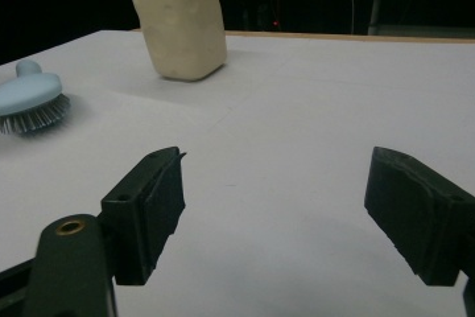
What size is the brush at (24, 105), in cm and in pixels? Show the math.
Physical span ≈ 7.5 cm
Edge pixels: (0, 130), (56, 75)
Span in the image = sqrt((56 - 0)^2 + (130 - 75)^2) = 78 px
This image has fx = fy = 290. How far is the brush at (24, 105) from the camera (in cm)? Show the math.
Distance from the camera = focal length * physical span / span in the image = 290 * 7.5 / 78 = 27.9 cm
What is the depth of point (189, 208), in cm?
18.7
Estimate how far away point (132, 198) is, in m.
0.07
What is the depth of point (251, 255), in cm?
15.5
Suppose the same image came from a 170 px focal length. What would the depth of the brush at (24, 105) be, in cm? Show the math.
Distance from the camera = focal length * physical span / span in the image = 170 * 7.5 / 78 = 16.3 cm
